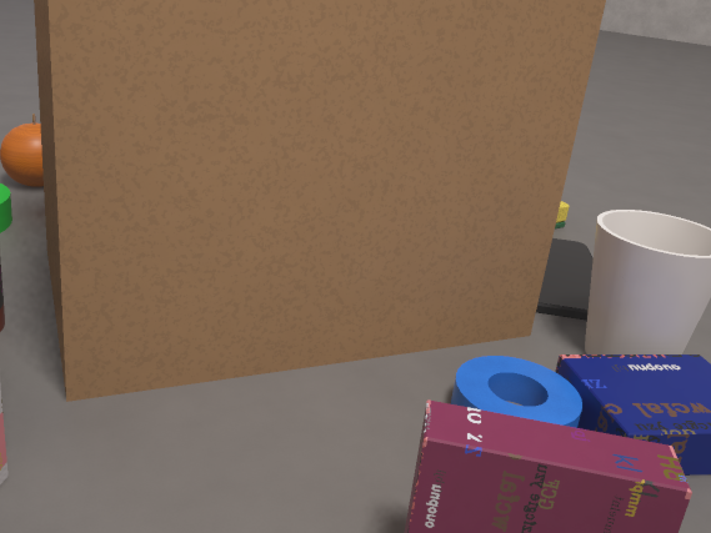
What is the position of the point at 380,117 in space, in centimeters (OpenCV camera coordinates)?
(1.3, -7.9, 38.0)

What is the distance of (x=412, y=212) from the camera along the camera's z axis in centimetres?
41.5

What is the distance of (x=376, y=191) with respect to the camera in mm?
399

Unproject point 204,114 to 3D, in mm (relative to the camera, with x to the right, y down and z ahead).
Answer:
(-73, -74, 338)

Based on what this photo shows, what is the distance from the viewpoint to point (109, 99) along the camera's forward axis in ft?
1.038

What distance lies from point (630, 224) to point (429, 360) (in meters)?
0.163

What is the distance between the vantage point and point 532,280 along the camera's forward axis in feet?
1.570

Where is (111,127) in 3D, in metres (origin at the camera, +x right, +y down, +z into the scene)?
(-0.113, -0.064, 0.322)

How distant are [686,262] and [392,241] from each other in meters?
0.164

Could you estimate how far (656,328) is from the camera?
0.443m

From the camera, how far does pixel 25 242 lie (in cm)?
54.2

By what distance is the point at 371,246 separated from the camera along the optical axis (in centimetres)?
41.3

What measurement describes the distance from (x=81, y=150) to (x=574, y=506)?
0.827 feet

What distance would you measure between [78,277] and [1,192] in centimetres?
27.8

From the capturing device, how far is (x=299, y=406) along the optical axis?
0.394 meters

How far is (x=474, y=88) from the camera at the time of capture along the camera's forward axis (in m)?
0.397
